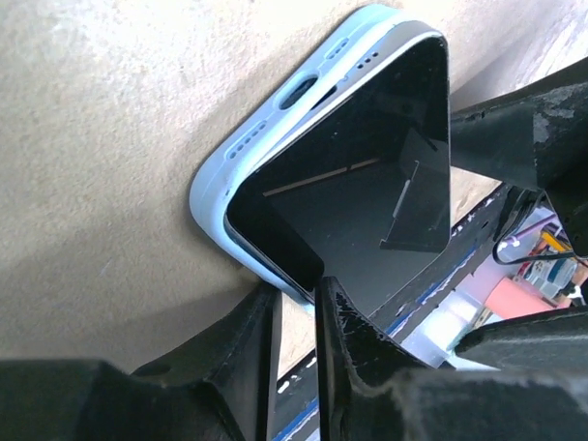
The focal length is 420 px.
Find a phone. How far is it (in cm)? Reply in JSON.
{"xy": [337, 213], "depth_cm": 12.6}
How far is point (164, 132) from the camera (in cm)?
8.3
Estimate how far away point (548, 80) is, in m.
0.15
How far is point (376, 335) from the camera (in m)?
0.09
